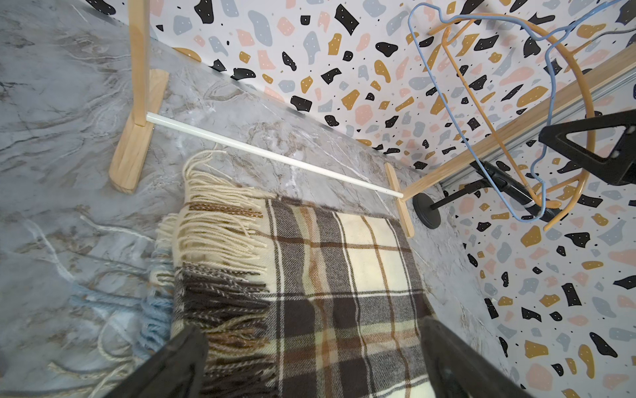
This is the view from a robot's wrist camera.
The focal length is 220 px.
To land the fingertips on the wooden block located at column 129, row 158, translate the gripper twenty-four centimetres to the left, one centimetre up and twenty-two centimetres forward.
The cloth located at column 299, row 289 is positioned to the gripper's left.
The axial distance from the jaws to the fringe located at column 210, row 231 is sixteen centimetres.
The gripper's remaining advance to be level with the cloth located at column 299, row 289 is sixteen centimetres.
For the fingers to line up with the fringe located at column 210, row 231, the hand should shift twelve centimetres to the left.
